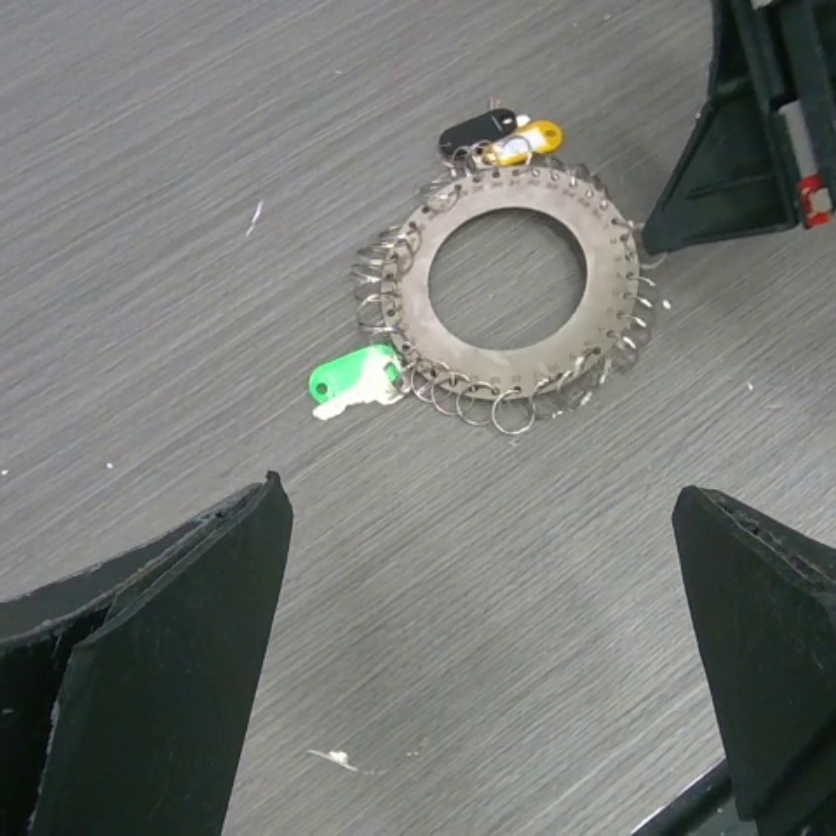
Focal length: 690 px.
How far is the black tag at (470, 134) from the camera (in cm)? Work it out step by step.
True size ≈ 5.1 cm
Edges: (437, 149), (516, 115)
Size in the image = √((516 − 437)² + (149 − 115)²) = 86 px
Depth = focal length × true size ÷ size in the image = 690 × 5.1 ÷ 86 = 40.9 cm
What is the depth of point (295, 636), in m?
0.32
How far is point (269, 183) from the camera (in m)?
0.40
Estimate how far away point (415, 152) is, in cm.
40.3
